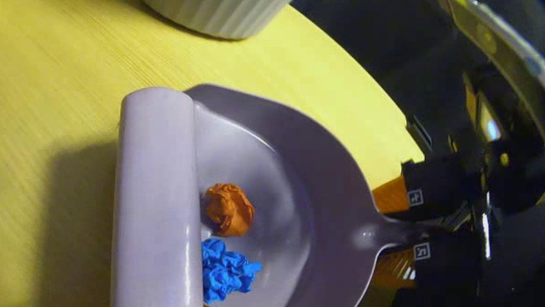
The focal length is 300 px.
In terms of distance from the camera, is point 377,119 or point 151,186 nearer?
point 151,186

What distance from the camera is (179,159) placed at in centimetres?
12.3

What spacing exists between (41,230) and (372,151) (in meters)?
0.338

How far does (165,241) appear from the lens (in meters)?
0.102

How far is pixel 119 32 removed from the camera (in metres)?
0.209

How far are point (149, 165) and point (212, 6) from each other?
0.649 ft

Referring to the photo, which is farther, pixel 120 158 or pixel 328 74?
pixel 328 74

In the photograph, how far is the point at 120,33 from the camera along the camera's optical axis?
0.687 feet

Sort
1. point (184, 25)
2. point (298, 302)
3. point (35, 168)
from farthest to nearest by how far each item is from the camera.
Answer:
1. point (184, 25)
2. point (298, 302)
3. point (35, 168)

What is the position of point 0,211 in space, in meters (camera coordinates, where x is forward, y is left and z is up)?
(0.109, 0.151, -0.037)

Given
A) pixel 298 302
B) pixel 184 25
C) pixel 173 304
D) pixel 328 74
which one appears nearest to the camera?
pixel 173 304

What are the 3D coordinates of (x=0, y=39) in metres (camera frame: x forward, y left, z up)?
(0.140, 0.200, 0.117)

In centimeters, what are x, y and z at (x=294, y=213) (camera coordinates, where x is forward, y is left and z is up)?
(21.6, -1.8, -5.0)

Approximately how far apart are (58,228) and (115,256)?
0.070 meters

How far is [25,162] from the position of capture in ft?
0.421

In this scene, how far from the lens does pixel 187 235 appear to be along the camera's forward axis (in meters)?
0.108

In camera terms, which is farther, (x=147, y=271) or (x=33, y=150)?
(x=33, y=150)

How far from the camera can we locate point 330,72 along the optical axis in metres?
0.367

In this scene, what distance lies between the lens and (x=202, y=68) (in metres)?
0.244

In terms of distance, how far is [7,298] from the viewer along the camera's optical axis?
9.2 cm

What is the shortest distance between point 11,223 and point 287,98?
0.262 metres

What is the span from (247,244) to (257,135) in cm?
8.9

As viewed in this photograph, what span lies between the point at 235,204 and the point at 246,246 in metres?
0.034
